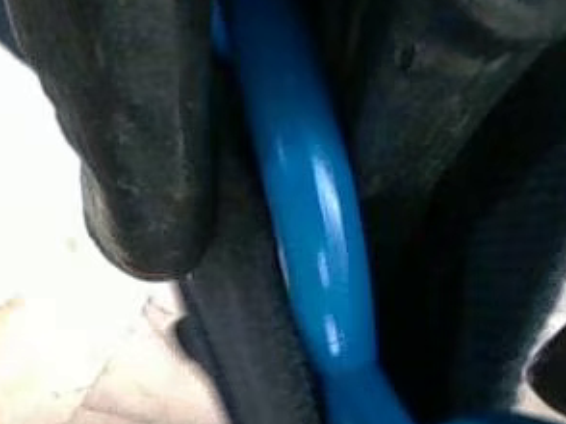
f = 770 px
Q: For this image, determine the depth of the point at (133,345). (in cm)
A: About 102.2 cm.
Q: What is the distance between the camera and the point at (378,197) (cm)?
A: Its depth is about 7.8 cm.
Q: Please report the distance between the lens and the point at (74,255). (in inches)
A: Its depth is about 36.6 in.
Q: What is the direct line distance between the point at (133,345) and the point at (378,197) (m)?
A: 0.984 m
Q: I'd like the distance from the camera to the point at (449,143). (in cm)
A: About 7.3 cm from the camera.
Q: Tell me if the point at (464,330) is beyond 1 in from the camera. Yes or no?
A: yes
